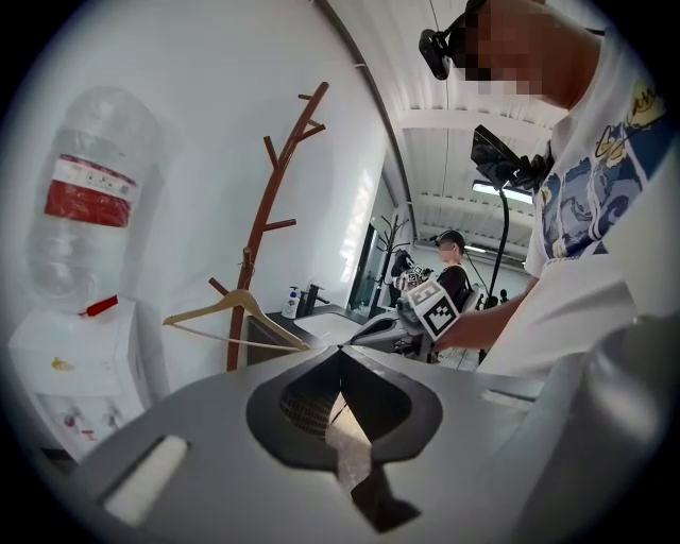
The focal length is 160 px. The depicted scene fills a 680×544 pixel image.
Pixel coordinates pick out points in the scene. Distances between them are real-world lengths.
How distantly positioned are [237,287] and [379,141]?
6.113 feet

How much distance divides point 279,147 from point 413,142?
1984 millimetres

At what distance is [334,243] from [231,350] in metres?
0.927

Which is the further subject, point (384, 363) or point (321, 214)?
point (321, 214)

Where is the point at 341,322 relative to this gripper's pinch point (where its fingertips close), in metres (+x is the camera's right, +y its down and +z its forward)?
(0.000, 0.280, 0.880)

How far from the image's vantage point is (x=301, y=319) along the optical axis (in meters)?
0.850

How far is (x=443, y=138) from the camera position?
142.0cm

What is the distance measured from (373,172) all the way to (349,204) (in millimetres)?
567

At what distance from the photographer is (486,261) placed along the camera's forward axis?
3502mm

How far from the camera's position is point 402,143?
1.584m

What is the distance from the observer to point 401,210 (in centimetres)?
308.4

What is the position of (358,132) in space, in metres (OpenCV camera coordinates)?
(0.148, -1.115, 1.055)

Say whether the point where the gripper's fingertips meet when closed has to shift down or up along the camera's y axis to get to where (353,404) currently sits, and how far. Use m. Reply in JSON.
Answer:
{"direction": "down", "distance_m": 0.033}

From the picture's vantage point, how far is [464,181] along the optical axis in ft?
6.559

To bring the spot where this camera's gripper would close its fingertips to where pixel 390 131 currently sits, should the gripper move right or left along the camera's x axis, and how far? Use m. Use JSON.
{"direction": "right", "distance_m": 0.598}

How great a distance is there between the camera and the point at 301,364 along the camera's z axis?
79 mm

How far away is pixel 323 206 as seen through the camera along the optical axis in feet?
3.172

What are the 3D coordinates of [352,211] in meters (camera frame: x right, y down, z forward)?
(0.099, -0.484, 1.284)

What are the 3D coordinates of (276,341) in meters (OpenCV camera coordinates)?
(-0.244, 0.275, 0.563)

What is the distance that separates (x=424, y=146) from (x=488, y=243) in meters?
3.447

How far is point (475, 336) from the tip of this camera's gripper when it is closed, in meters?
0.276

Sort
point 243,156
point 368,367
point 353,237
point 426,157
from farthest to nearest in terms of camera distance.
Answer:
1. point 426,157
2. point 353,237
3. point 243,156
4. point 368,367

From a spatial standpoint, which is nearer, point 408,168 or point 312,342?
point 312,342

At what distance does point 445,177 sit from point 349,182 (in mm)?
2100

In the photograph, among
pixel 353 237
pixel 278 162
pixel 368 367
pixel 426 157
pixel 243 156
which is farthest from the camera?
pixel 426 157

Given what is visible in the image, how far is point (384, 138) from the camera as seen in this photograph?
1.475 m

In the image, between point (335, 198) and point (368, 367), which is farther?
point (335, 198)
